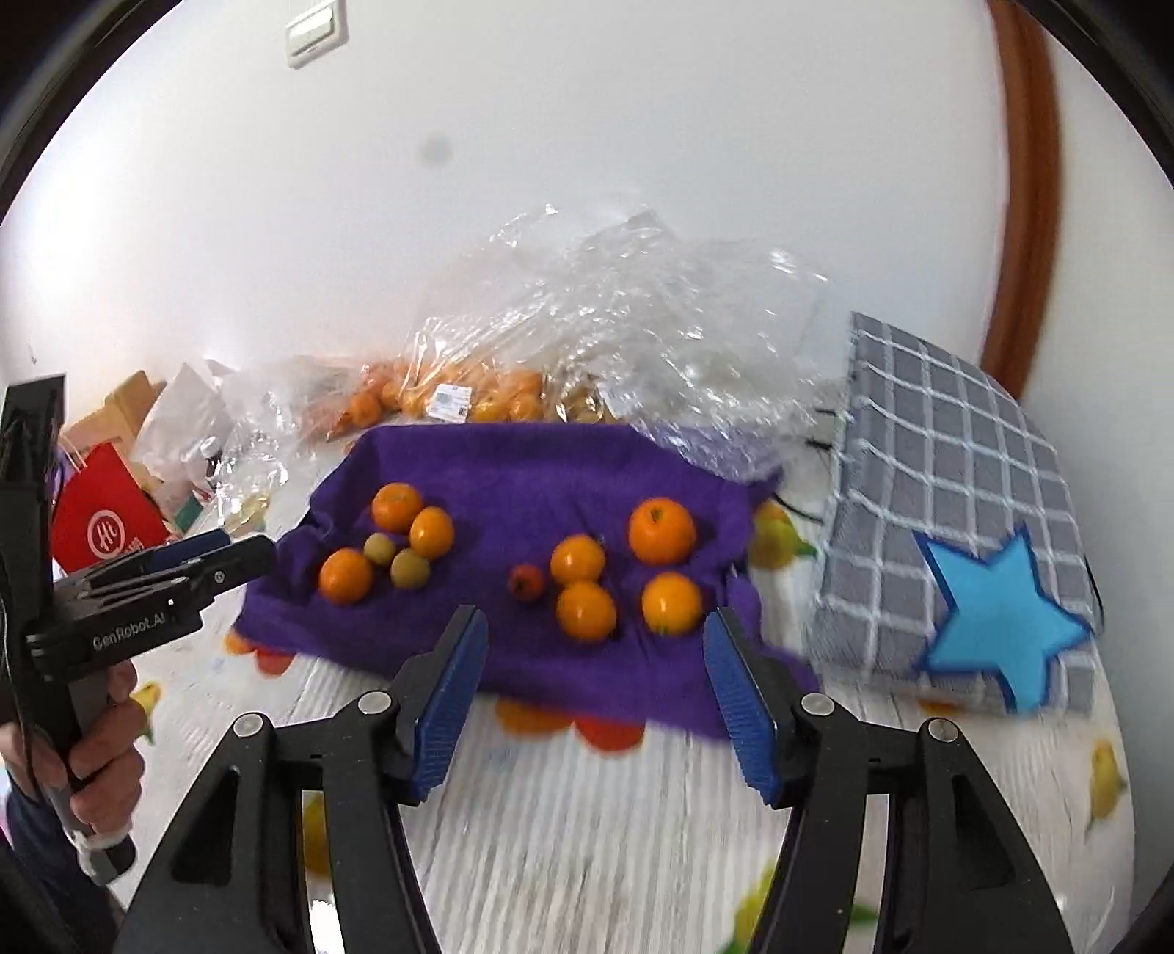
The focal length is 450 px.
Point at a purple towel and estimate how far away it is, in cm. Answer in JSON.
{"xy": [519, 488], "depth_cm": 36.0}
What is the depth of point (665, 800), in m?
0.18
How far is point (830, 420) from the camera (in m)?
0.38
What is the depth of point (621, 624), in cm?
25.8
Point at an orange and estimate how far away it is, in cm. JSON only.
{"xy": [662, 534], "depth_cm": 27.1}
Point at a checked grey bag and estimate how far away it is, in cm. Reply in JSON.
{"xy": [939, 455], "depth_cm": 27.9}
